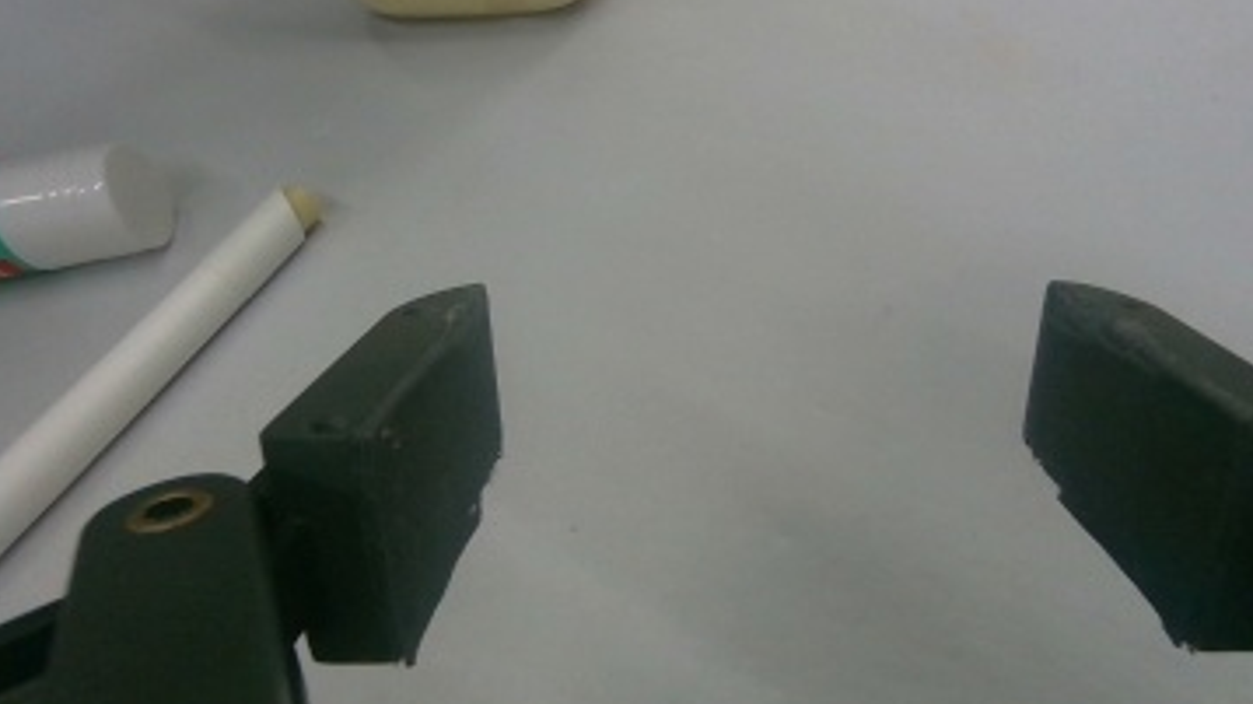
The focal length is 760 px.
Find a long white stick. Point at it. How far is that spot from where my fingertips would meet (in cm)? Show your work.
Where the fingertips would meet: at (769, 380), depth ≈ 11.2 cm
Long white stick: at (47, 457), depth ≈ 15.0 cm
Ahead = object depth - fingertip depth = 15.0 - 11.2 = 3.8 cm
Right of the fingertips ≈ -14.1 cm
Down from the fingertips ≈ 1.8 cm
Distance = √(ahead² + right² + down²) = √(3.8² + (-14.1)² + 1.8²) = 14.7 cm
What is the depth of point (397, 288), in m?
0.18
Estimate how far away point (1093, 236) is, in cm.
18.2
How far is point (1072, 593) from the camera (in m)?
0.14
